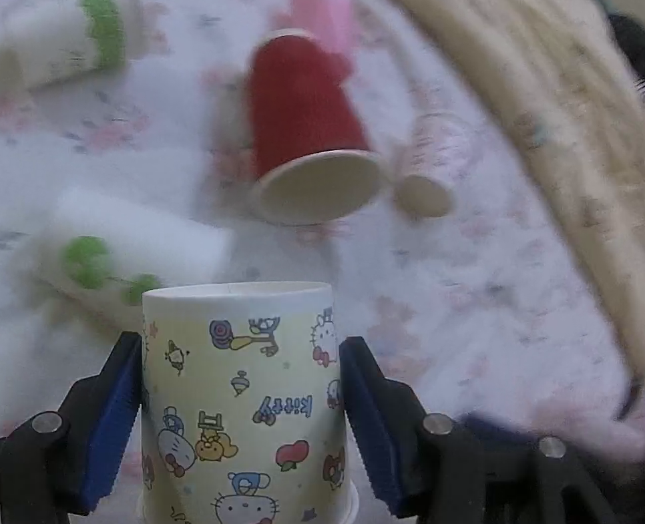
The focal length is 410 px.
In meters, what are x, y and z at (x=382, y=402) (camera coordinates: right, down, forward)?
(0.015, 0.032, 0.092)

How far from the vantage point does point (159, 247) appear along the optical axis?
0.169 m

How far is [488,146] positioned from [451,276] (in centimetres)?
19.3

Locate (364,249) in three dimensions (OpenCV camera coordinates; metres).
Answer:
(0.033, -0.009, 0.314)

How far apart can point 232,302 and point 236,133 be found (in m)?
0.225

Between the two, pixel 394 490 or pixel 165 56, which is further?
pixel 165 56

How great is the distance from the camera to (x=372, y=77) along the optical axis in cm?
39.6

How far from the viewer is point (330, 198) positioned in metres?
0.272

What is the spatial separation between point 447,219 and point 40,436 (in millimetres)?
371

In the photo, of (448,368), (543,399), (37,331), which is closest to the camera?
(37,331)

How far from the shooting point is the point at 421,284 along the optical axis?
337mm

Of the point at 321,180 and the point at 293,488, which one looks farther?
the point at 321,180

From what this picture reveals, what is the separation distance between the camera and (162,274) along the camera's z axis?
6.57 inches

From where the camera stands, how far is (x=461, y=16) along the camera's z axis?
43.6 cm

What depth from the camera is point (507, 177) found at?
0.454 meters

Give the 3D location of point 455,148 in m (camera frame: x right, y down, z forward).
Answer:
(0.116, -0.094, 0.330)

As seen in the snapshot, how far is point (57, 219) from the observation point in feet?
0.506

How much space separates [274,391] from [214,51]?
0.298 meters

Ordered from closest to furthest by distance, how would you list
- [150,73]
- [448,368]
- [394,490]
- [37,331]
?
1. [394,490]
2. [37,331]
3. [150,73]
4. [448,368]

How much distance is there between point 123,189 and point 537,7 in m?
0.811

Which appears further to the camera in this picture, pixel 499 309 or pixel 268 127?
pixel 499 309

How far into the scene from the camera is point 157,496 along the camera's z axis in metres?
0.090

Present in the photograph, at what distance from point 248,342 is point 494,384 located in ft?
1.072
